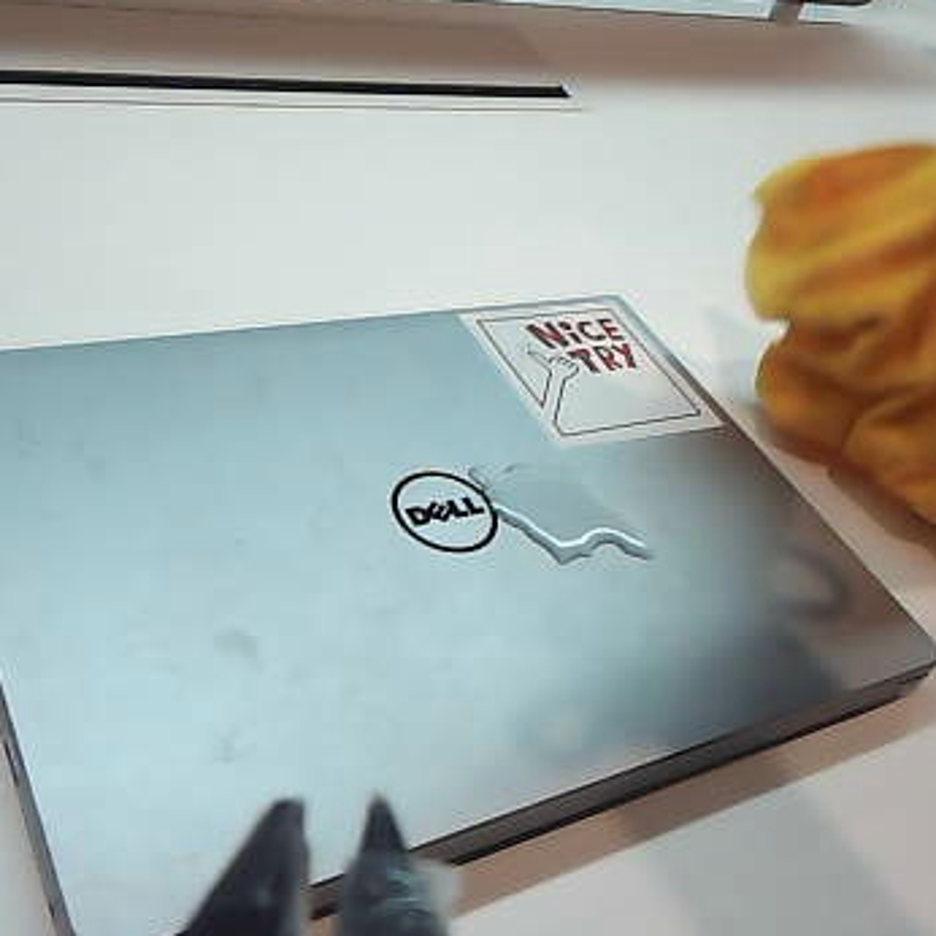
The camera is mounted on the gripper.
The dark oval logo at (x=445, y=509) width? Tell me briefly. Around 3.8 centimetres, I'd say.
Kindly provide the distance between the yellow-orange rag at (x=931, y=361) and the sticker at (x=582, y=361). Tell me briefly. Around 14.4 centimetres.
